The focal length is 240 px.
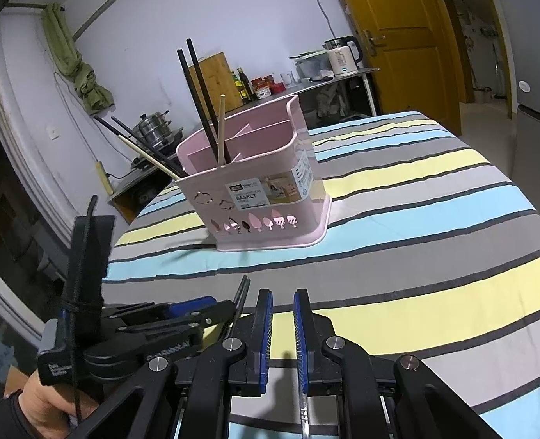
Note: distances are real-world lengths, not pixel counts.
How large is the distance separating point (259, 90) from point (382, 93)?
2.606 feet

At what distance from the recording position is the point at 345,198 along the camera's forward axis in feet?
0.94

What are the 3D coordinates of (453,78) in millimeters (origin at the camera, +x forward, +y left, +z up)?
(1219, -1408, 1154)

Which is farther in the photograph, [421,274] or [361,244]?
[361,244]

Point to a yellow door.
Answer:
[400,33]

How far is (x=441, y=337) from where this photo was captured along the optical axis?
121 mm

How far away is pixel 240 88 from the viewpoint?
146.0cm

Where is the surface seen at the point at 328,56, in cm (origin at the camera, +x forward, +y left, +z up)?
(112.6, -32.0, 94.9)

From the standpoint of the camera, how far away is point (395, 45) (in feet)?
3.60

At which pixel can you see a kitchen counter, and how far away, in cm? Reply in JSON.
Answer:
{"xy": [322, 84], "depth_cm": 114.3}

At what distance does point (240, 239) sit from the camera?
28.1 cm

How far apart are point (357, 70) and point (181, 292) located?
56.15 inches

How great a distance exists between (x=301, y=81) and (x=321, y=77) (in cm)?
20.1

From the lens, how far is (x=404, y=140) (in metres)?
0.34

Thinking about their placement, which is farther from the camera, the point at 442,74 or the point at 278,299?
the point at 442,74

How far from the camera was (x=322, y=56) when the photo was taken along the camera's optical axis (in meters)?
1.23

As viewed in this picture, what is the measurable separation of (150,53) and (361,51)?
139.6 centimetres

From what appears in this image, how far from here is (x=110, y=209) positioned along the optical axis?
127.8 centimetres

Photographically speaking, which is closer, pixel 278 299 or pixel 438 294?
pixel 438 294
